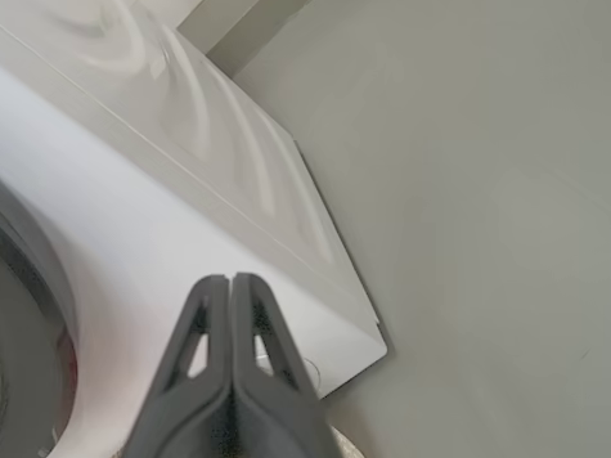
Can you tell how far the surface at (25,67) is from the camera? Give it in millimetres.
377mm

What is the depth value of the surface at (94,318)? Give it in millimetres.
491mm

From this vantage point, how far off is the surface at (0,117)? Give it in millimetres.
369mm

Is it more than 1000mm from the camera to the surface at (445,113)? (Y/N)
N

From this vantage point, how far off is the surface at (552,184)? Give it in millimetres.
597mm

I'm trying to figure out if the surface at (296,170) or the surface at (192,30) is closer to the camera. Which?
the surface at (296,170)

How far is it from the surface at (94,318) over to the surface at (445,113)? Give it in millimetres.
453mm

